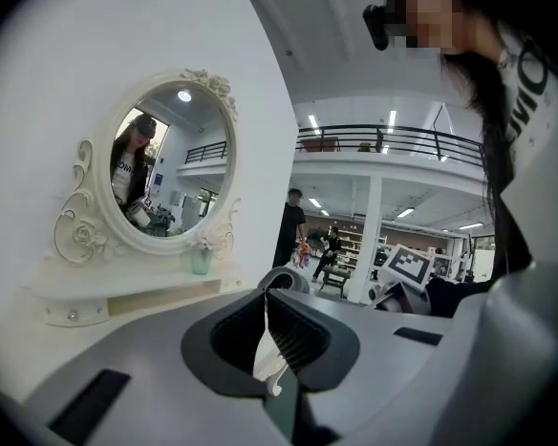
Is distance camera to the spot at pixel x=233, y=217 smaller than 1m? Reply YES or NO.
YES.

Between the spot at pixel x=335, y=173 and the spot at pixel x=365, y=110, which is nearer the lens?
spot at pixel x=335, y=173

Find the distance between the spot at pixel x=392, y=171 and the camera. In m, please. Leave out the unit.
2.24

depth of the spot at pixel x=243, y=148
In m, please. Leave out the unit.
0.62

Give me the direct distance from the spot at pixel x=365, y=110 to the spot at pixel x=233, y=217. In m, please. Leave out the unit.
5.30

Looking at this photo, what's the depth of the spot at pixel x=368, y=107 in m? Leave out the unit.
3.29

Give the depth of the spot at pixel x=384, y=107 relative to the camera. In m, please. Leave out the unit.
3.06

